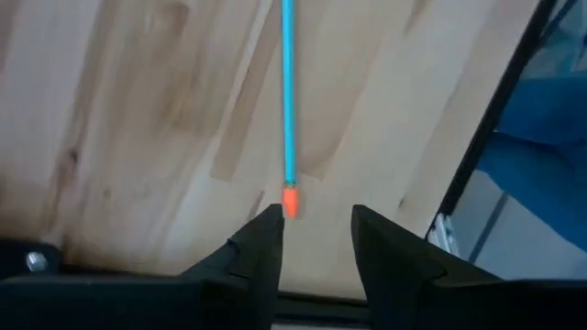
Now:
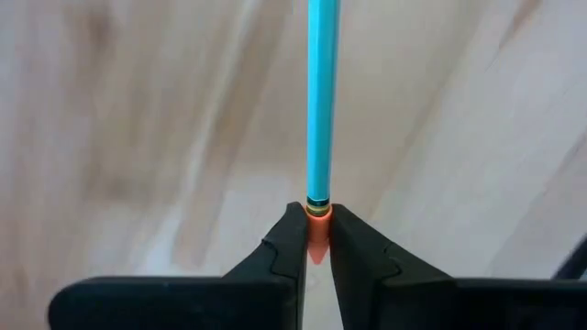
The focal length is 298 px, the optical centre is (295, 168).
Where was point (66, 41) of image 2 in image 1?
[156, 21]
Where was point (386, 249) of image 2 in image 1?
on the gripper
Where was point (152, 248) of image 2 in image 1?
[200, 166]
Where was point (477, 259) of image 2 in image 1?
[407, 173]
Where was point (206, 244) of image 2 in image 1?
[236, 162]
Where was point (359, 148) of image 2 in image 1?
[331, 94]
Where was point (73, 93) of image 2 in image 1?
[157, 55]
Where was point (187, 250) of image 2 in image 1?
[223, 167]
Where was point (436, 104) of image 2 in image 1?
[373, 66]
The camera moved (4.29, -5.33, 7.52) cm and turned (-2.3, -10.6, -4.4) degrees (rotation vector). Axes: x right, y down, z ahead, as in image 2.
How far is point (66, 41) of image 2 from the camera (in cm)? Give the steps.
Same point in image 1: (156, 21)
Lens distortion: small
With the camera's turn undone = (156, 21) rotated by (2.3, 10.6, 4.4) degrees = (228, 8)
Shift in x = 228 − 66 = 162 px
Pixels from centre = 228 − 295 = -67 px
Depth = (focal length × move right − pixels from centre × move ahead) / shift = (298 × 4.29 − (-67) × 7.52) / 162 = (1278.42 − (-503.84)) / 162 = 1782.26 / 162 = 11.0 cm
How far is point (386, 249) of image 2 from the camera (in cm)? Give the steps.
Same point in image 1: it moves with the camera, so can't triangulate
Depth ≈ 7.1 cm
